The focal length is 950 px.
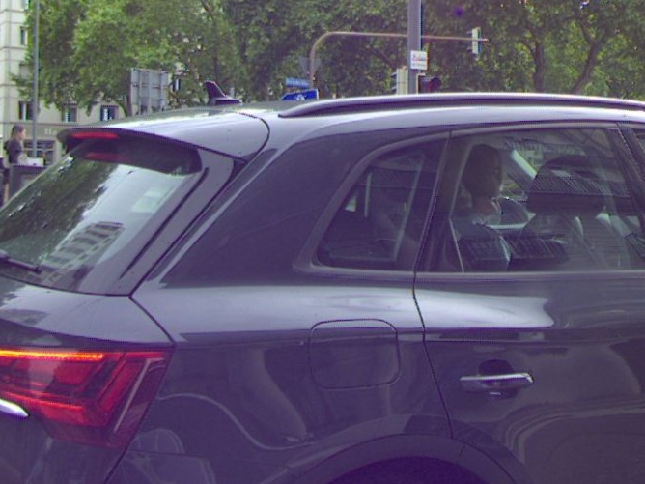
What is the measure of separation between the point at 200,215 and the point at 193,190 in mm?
73

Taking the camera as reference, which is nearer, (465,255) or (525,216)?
(525,216)

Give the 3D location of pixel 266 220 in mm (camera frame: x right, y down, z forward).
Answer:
(-132, -50, 2223)

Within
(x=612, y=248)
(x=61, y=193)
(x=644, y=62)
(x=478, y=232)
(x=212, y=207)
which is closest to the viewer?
(x=212, y=207)

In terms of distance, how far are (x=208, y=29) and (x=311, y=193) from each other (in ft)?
177

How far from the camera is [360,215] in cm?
252

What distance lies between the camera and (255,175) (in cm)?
221

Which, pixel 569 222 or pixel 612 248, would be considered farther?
pixel 569 222

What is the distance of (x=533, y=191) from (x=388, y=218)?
0.81 m

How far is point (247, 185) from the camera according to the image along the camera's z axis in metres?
2.23

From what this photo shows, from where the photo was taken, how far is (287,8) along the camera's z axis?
144 ft

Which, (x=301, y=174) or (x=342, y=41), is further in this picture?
(x=342, y=41)

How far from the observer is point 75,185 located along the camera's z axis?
299cm

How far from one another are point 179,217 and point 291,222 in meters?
0.26

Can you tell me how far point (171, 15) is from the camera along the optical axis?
63.5 m

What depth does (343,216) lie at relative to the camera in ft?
7.86

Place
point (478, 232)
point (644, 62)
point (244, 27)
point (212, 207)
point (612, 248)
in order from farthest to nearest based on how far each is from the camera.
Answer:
point (644, 62) → point (244, 27) → point (478, 232) → point (612, 248) → point (212, 207)

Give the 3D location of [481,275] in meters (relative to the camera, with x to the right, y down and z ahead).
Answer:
(0.61, 0.12, 3.68)

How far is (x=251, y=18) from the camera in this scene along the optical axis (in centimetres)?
4410

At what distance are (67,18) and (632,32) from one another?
37.3 m

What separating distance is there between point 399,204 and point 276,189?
1.04 feet

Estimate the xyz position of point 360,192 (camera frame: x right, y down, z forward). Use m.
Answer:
(0.09, -0.11, 2.26)

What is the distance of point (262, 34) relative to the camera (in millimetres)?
43403
